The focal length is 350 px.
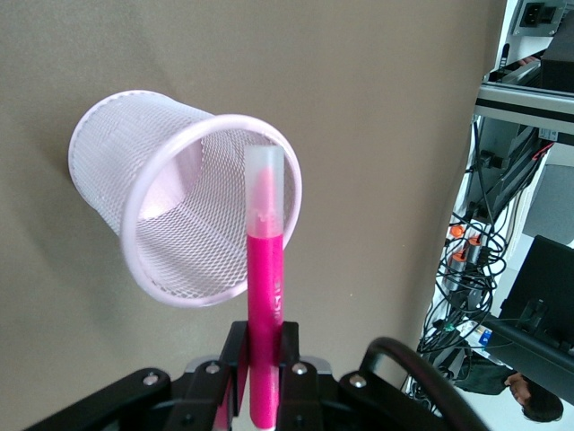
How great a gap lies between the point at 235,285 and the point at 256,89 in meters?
0.148

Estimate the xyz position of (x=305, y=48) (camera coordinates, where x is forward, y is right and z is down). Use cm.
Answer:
(26.8, 1.2, -13.0)

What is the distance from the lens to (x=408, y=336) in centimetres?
79.8

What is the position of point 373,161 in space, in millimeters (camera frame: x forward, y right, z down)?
(396, 96, -63)

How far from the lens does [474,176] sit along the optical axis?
2.108 ft

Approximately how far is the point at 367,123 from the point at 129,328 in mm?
287

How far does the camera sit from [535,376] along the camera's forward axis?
3.462 feet

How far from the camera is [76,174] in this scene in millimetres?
182

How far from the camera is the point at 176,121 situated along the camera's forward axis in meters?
0.138

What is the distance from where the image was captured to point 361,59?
1.039 feet

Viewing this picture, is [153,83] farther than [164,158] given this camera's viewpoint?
Yes

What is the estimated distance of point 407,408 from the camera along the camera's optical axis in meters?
0.096

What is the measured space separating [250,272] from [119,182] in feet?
0.202

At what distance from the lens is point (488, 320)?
41.82 inches

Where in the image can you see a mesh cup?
(169, 216)

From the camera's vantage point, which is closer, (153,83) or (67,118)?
(67,118)

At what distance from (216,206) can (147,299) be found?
0.096 m

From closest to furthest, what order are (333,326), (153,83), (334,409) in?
(334,409) → (153,83) → (333,326)
